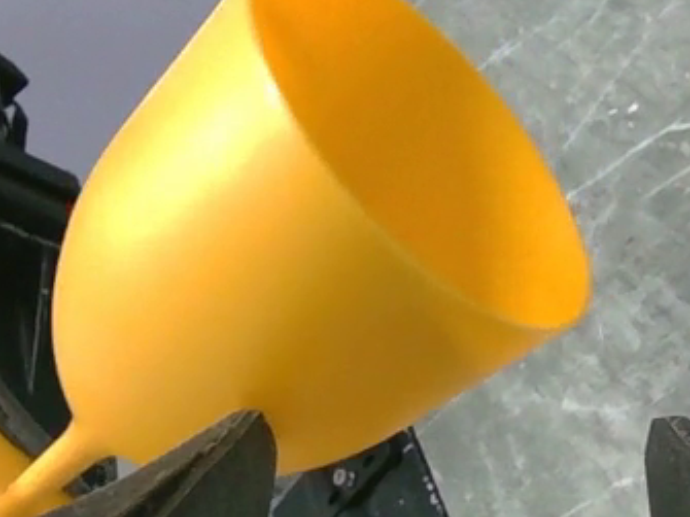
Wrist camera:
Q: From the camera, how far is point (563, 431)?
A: 41.5cm
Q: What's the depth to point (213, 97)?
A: 14.3cm
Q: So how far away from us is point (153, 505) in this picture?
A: 10.3cm
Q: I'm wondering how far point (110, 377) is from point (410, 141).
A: 7.5cm
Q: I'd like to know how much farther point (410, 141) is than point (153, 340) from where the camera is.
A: 3.3cm
